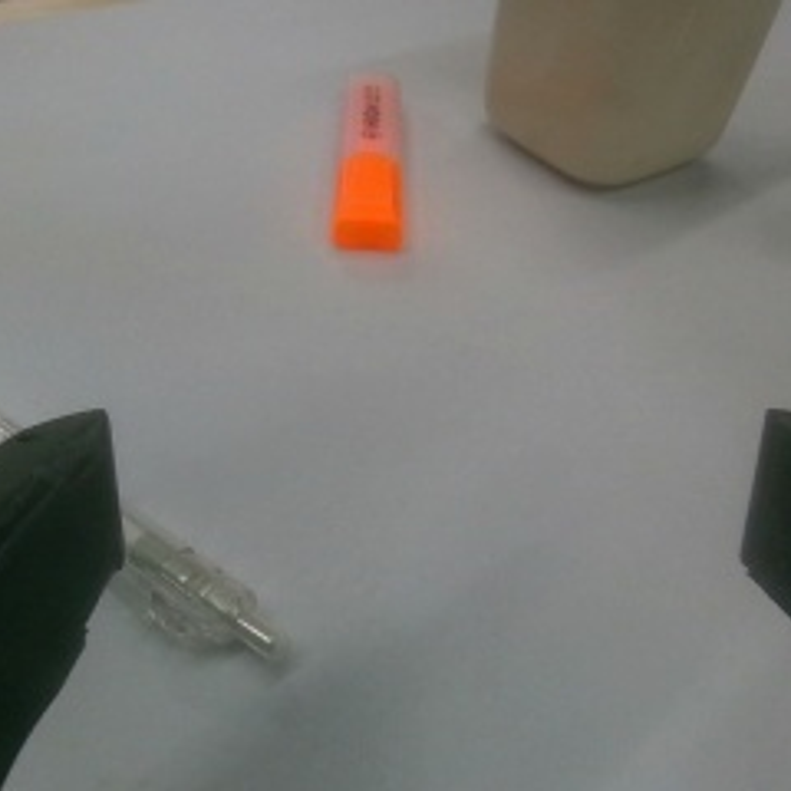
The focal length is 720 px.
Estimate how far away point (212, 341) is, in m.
0.208
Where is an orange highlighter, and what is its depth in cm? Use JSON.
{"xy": [370, 222], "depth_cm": 23.5}
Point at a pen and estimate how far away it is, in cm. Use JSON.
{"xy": [199, 608], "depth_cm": 14.8}
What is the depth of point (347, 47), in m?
0.364
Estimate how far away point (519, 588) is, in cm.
15.8
